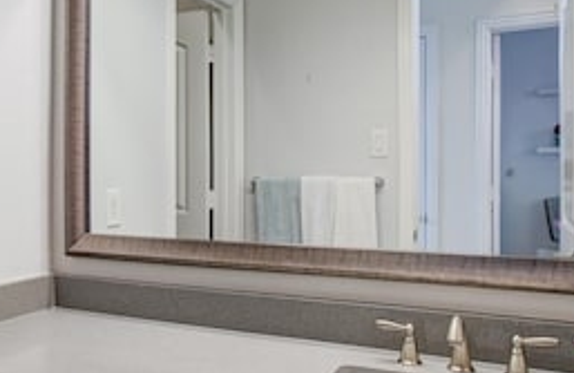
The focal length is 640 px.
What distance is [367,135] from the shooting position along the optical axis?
5.04 ft

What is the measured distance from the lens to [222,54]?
5.43 feet

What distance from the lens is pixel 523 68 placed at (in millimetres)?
1401

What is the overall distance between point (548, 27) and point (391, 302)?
65cm

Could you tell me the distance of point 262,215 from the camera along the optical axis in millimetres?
1597

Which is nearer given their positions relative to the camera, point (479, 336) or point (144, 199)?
point (479, 336)

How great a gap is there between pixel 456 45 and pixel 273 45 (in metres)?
0.43

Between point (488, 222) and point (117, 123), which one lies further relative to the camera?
point (117, 123)

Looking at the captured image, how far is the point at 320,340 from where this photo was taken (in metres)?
1.50

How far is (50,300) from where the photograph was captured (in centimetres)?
174

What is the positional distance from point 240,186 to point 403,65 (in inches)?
19.1

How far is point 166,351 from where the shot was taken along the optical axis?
54.3 inches

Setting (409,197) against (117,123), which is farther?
(117,123)

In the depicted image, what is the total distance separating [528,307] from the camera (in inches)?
54.2

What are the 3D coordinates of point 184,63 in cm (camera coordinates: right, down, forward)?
(-28, -33, 168)

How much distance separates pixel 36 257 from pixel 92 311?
0.73 feet

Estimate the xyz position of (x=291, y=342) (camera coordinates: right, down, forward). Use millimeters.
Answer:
(-2, 354, 1489)

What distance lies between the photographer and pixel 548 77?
138 centimetres

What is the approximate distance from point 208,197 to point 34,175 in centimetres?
51

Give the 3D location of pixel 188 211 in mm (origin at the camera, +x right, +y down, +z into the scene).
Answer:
(-268, 64, 1666)

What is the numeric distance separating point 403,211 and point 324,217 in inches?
7.0
